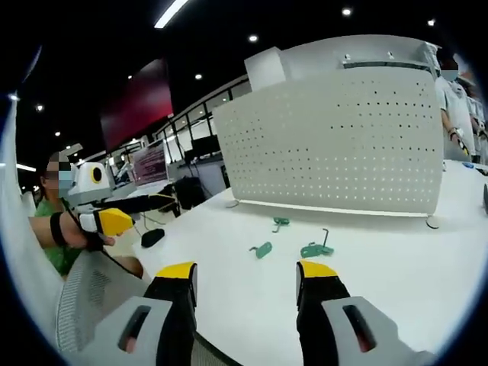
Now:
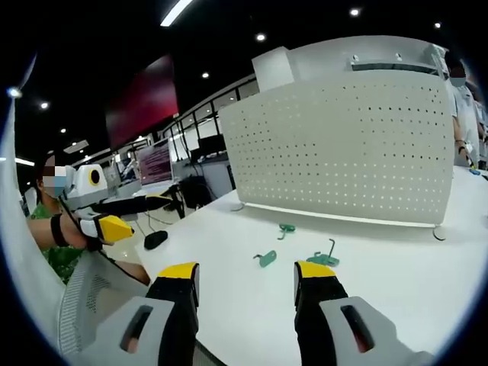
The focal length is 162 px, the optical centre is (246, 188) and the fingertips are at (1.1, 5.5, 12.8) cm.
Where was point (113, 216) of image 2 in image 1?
[114, 209]
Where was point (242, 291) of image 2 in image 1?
[239, 283]
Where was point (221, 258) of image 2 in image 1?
[218, 253]
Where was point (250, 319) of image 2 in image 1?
[249, 310]
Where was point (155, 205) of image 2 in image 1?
[153, 203]
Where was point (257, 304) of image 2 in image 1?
[255, 295]
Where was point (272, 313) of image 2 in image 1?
[270, 303]
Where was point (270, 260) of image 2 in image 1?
[266, 252]
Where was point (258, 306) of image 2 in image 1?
[255, 297]
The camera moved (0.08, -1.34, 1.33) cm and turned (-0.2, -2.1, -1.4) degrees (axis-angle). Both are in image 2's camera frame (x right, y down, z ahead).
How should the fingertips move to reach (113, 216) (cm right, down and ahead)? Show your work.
In image 1: (114, 209)
Lens distortion: too large to triangulate
Depth by eye ≈ 13.3 cm
Right of the camera ≈ -14.8 cm
Down from the camera ≈ 3.2 cm
From the fingertips = (right, down, depth) - fingertips = (-14.8, 3.2, 13.3) - (1.1, 5.5, 12.8) = (-15.9, -2.3, 0.5) cm
Is that point where the fingertips would close? no
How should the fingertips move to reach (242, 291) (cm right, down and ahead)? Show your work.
In image 1: (239, 283)
Lens distortion: too large to triangulate
Depth by eye ≈ 25.3 cm
Right of the camera ≈ -0.8 cm
Down from the camera ≈ 18.9 cm
From the fingertips = (right, down, depth) - fingertips = (-0.8, 18.9, 25.3) - (1.1, 5.5, 12.8) = (-1.9, 13.4, 12.5) cm
Is that point where the fingertips would close? no
